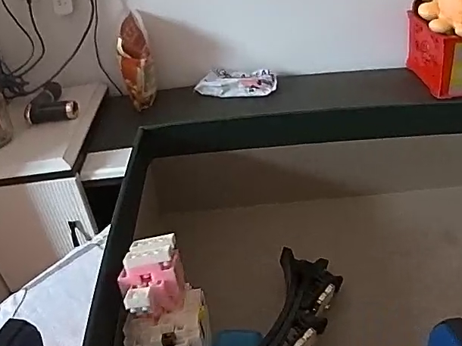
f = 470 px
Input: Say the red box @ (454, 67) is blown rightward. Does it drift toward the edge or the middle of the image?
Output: the edge
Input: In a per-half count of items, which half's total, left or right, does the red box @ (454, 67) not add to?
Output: left
